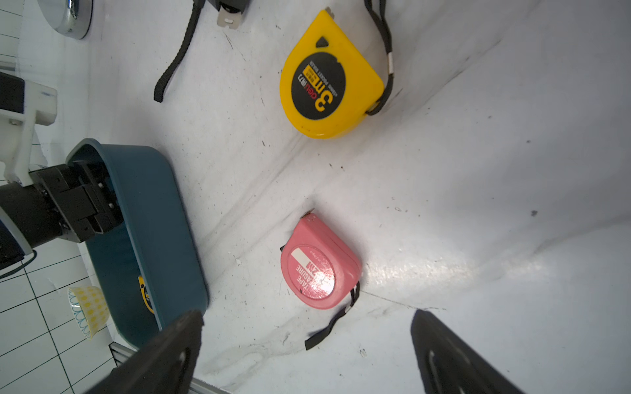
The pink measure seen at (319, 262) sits 16.4 cm from the camera.
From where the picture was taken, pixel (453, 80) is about 11.8 cm away.
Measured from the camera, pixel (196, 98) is 22.5 cm away.
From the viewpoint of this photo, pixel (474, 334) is 13.8 cm away.
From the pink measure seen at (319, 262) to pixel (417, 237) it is 6.9 cm.
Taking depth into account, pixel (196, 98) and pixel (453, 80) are 22.2 cm apart.
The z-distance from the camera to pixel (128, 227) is 21.8 cm.
